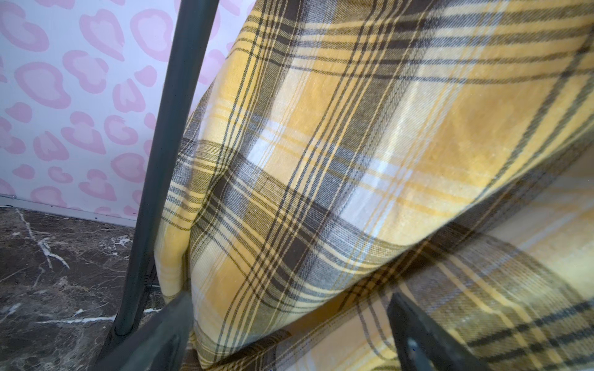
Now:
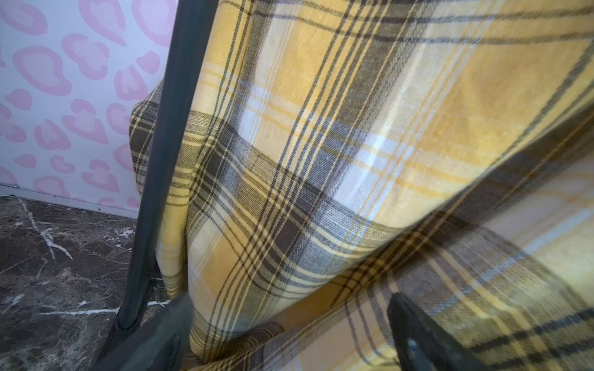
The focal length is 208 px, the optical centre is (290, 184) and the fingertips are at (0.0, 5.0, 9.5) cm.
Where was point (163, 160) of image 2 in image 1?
[159, 173]
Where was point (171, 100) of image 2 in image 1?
[167, 116]
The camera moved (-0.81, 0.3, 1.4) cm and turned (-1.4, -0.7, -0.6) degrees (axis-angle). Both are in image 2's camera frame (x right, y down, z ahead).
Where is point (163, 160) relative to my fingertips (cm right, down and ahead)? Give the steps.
In image 1: (159, 173)
Lens distortion: small
With the camera's turn undone = (159, 173) rotated by (1.4, 0.7, 0.6) degrees = (162, 167)
Shift in y = 167 - 160 = 7 px, too small to triangulate
Depth ≈ 18.6 cm
Right of the camera ≈ -11.4 cm
Down from the camera ≈ -2.0 cm
Offset = (right, down, depth) - fingertips = (-11.4, -2.0, 18.6) - (0.0, 5.0, 9.5) = (-11.4, -7.0, 9.1) cm
Between the fingers? no
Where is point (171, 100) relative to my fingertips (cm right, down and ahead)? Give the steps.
In image 1: (167, 116)
Lens distortion: small
With the camera's turn undone = (167, 116) rotated by (1.4, 0.7, 0.6) degrees = (170, 110)
Shift in y = 110 - 100 = 10 px
Pixels from centre = 110 - 184 = -74 px
Depth = (focal length · move down - pixels from centre · move ahead) / shift = (208 · 0.3 - (-74) · 1.4) / 10 = (62.4 - (-103.6)) / 10 = 166 / 10 = 16.6 cm
Right of the camera ≈ -9.5 cm
Down from the camera ≈ -6.4 cm
Offset = (right, down, depth) - fingertips = (-9.5, -6.4, 16.6) - (0.0, 5.0, 9.5) = (-9.5, -11.4, 7.1) cm
Between the fingers? no
